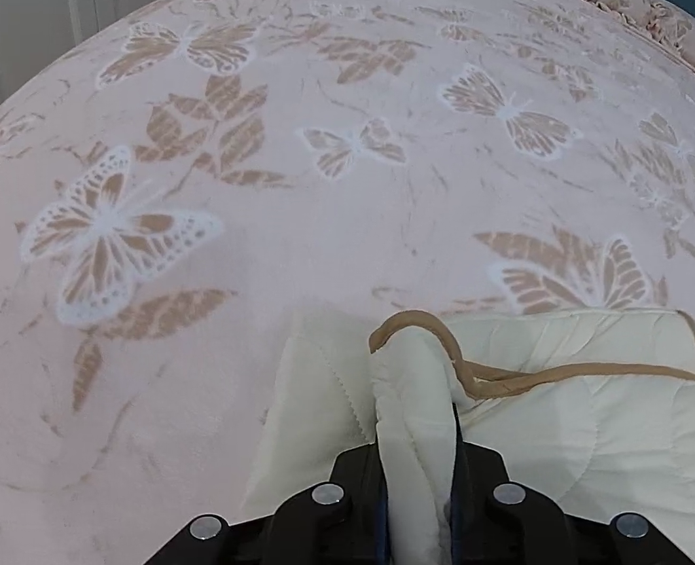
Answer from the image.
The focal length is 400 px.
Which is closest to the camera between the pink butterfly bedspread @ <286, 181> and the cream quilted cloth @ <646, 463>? the cream quilted cloth
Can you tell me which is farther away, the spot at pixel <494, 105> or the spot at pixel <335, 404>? the spot at pixel <494, 105>
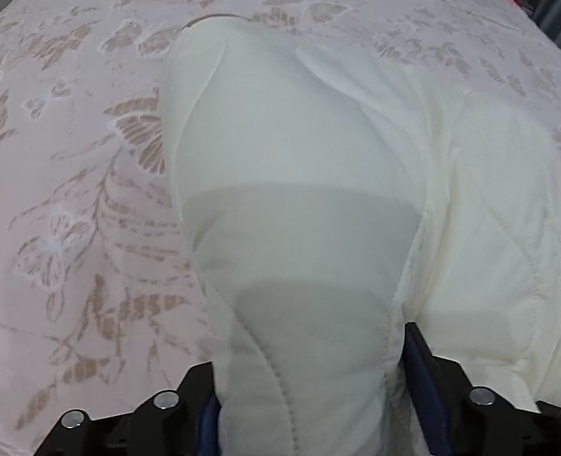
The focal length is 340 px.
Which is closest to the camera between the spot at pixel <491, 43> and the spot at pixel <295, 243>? the spot at pixel <295, 243>
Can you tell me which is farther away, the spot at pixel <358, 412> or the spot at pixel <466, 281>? the spot at pixel <466, 281>
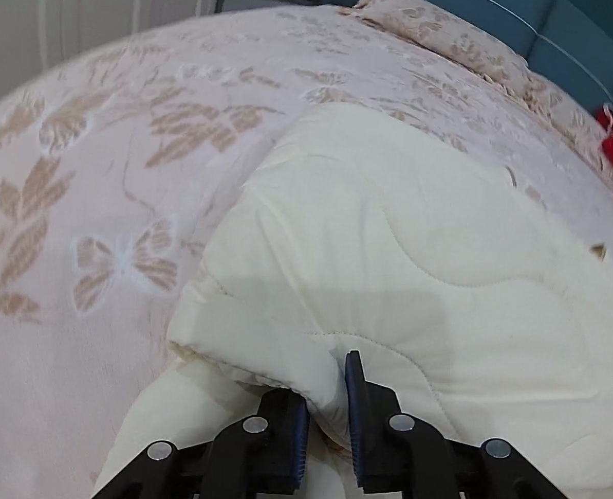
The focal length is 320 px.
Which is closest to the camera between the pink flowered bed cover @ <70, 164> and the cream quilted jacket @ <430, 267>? the cream quilted jacket
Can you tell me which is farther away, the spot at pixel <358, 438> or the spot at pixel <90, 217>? the spot at pixel <90, 217>
